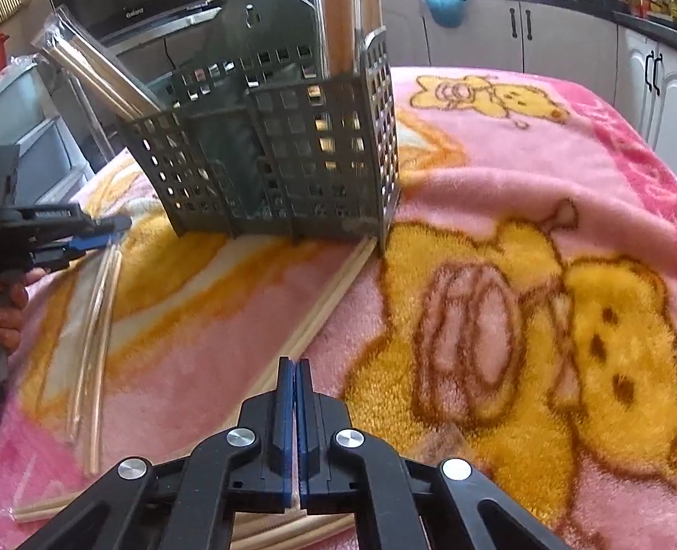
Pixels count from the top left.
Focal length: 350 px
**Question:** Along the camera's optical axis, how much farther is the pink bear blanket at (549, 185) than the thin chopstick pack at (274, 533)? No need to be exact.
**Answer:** about 11 cm

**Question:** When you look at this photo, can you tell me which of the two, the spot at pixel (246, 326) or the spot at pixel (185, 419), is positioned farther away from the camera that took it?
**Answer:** the spot at pixel (246, 326)

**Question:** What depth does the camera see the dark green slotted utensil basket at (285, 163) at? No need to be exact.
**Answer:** about 18 cm

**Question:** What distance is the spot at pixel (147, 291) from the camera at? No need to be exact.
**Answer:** about 22 cm

